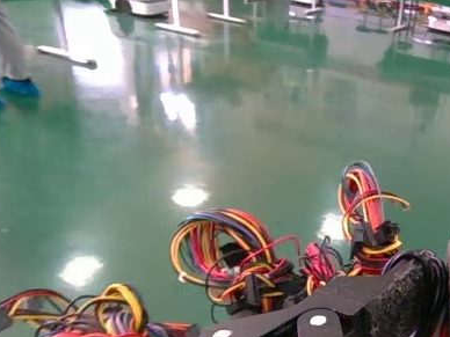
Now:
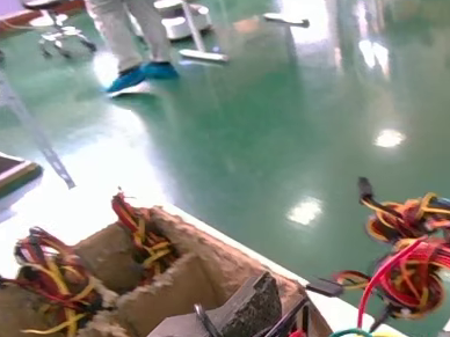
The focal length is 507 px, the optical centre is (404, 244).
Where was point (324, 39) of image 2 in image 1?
[114, 85]
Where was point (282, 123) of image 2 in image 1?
[50, 170]
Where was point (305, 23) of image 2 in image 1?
[91, 64]
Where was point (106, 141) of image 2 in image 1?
out of view
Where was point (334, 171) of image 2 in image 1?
[111, 231]
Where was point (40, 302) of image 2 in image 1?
out of view
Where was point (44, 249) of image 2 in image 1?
out of view
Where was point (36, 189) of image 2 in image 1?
out of view
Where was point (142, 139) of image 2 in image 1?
out of view
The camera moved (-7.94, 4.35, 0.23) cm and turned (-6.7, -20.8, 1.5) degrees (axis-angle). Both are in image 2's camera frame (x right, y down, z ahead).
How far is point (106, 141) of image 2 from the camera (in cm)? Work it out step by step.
Same point in image 1: out of view, so can't triangulate
Depth by eye ≈ 282.7 cm
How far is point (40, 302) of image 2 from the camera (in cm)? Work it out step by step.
Same point in image 1: out of view, so can't triangulate
Depth by eye ≈ 49.5 cm
